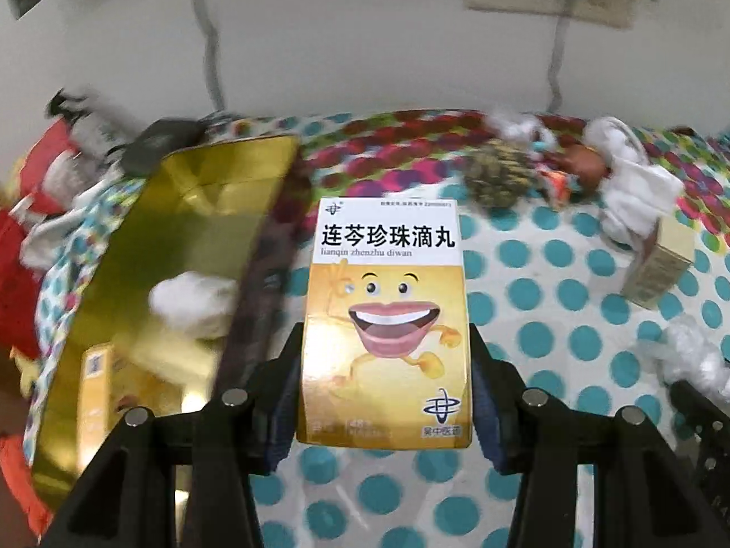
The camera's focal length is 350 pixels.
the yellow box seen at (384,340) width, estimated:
51 mm
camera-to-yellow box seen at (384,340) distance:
102 mm
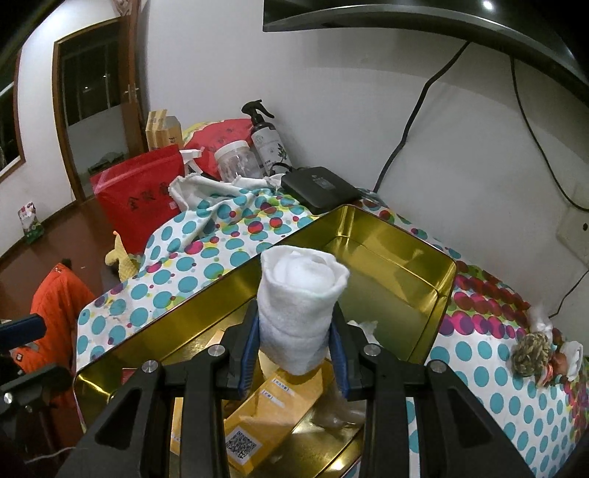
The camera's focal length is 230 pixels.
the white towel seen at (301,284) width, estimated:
33 mm
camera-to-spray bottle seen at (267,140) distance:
412 mm
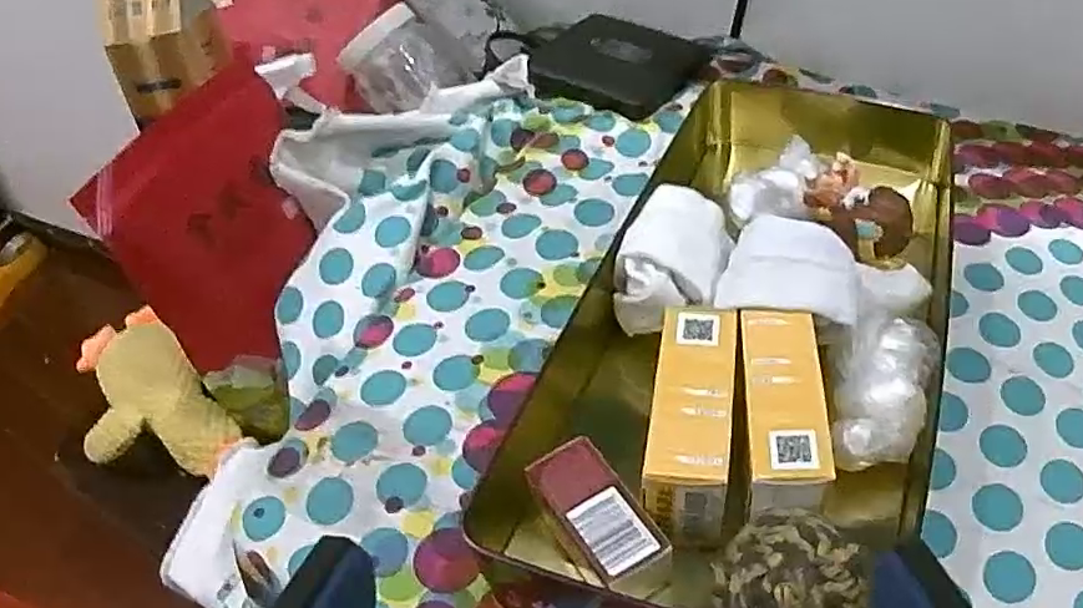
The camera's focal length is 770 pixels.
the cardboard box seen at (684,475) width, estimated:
30 mm
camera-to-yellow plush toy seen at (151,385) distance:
507 mm
